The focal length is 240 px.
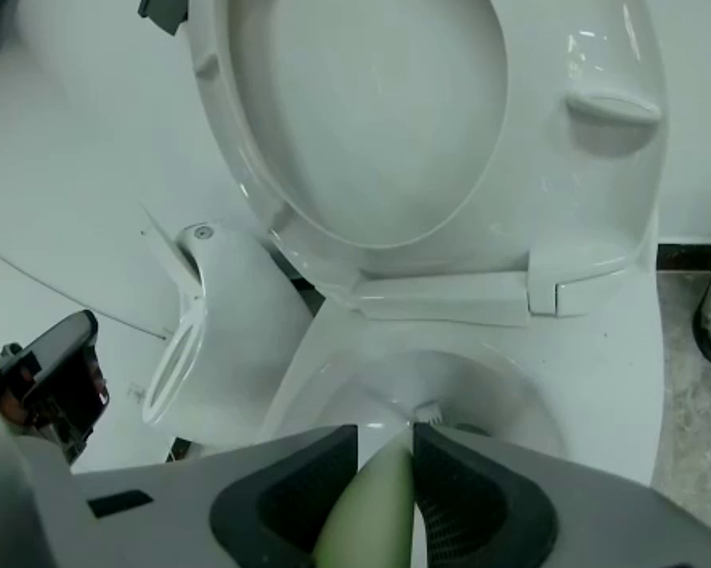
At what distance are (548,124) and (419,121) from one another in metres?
0.11

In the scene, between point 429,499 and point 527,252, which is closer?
point 429,499

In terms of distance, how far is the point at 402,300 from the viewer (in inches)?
8.74

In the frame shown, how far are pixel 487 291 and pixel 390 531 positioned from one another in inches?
6.38

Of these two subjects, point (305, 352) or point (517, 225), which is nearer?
point (517, 225)

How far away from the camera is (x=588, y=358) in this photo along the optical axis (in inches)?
4.68

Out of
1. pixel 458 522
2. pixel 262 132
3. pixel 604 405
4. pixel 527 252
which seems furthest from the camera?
pixel 262 132

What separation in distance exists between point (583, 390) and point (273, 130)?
1.096 ft

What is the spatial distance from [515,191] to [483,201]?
0.066 ft

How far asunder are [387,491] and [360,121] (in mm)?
262

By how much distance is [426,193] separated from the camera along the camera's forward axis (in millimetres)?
208

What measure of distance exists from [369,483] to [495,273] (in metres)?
0.17

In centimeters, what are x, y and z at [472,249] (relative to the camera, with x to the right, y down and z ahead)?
(8.9, -2.8, 17.3)

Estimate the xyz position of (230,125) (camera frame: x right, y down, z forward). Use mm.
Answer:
(-134, -167, 225)

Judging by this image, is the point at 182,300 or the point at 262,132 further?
the point at 182,300

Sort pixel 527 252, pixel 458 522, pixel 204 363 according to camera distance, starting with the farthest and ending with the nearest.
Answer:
pixel 204 363 > pixel 527 252 > pixel 458 522

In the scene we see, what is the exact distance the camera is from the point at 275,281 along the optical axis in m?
0.75

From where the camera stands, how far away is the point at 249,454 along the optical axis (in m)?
0.07

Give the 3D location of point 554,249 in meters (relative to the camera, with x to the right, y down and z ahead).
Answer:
(0.134, -0.027, 0.134)

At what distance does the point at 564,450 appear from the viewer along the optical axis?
0.10m

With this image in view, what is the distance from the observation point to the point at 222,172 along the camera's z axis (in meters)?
0.79

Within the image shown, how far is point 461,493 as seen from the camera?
5.9 cm

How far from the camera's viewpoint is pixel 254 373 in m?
0.66
